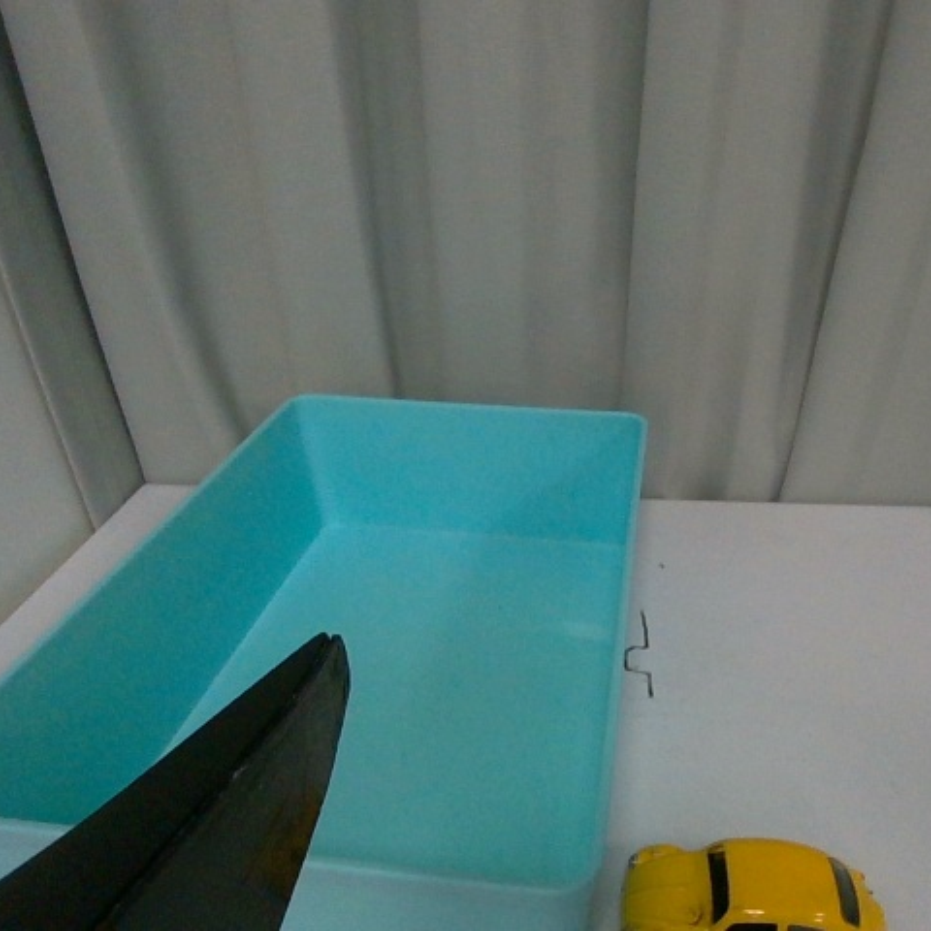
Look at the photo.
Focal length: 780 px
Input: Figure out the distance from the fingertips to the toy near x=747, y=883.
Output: Around 0.249 meters
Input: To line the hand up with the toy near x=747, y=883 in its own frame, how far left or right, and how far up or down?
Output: Right by 0.058 meters and down by 0.219 meters
